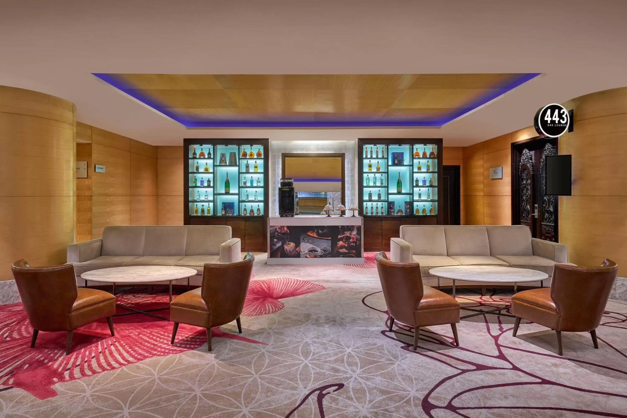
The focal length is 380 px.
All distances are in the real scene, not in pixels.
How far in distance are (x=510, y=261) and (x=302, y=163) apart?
589 cm

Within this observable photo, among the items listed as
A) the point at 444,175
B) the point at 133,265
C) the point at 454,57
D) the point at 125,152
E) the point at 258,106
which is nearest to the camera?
the point at 454,57

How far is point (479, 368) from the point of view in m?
3.25

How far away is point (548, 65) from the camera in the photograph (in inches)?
177

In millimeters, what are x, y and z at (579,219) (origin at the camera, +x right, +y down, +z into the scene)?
(4261, 173, 6086)

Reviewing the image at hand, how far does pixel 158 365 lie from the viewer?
333 centimetres

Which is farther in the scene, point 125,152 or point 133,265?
point 125,152

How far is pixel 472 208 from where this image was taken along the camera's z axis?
37.0 feet

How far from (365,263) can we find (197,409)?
5.75 m

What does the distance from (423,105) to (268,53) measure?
4.07 metres

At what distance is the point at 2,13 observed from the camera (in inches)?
126

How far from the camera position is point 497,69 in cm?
459

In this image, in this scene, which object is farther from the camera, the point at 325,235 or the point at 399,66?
the point at 325,235

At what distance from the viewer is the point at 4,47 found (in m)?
3.91

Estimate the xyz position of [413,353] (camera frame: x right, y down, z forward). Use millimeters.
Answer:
(939, 1353, 3559)

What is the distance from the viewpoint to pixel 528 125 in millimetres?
8086

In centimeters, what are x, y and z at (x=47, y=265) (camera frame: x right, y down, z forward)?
(-406, 86, 580)

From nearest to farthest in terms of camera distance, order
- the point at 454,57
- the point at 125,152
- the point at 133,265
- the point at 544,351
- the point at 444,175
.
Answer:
the point at 544,351
the point at 454,57
the point at 133,265
the point at 125,152
the point at 444,175

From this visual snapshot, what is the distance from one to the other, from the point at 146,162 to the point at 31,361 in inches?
332

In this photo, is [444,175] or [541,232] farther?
[444,175]

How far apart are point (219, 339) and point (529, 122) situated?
731cm

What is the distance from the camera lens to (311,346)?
12.3ft

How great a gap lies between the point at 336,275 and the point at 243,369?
381 cm
